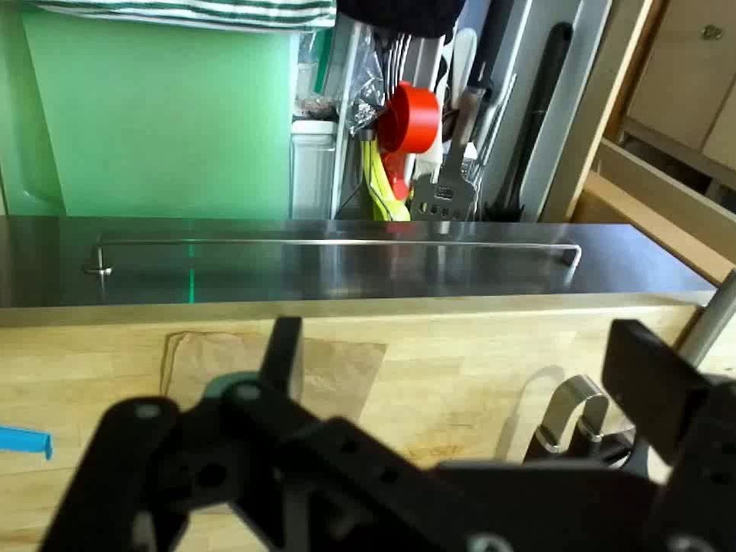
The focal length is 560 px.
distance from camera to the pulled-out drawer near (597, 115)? Approximately 79cm
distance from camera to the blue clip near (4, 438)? Approximately 40cm
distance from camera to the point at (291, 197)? Approximately 79cm
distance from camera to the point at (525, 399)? Approximately 53cm
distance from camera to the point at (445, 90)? Approximately 78cm
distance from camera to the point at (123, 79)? Approximately 63cm
